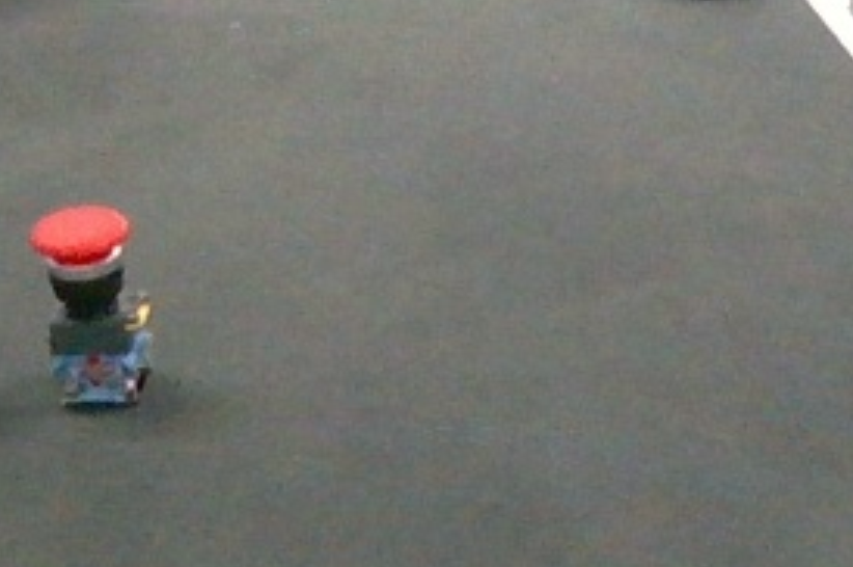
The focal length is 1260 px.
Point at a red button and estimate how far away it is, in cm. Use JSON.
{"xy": [79, 235], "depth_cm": 49.2}
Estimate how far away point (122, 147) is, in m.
0.794
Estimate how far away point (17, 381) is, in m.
0.542
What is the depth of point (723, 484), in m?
0.486
